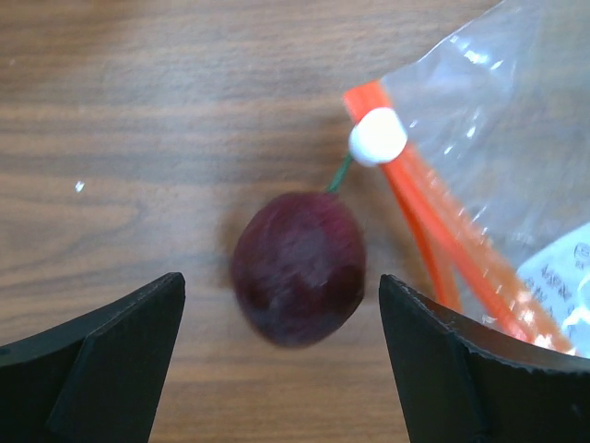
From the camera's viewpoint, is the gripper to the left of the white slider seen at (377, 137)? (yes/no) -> Yes
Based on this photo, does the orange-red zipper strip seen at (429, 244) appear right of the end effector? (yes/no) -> Yes
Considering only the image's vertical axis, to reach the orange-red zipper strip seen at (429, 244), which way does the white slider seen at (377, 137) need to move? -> Down
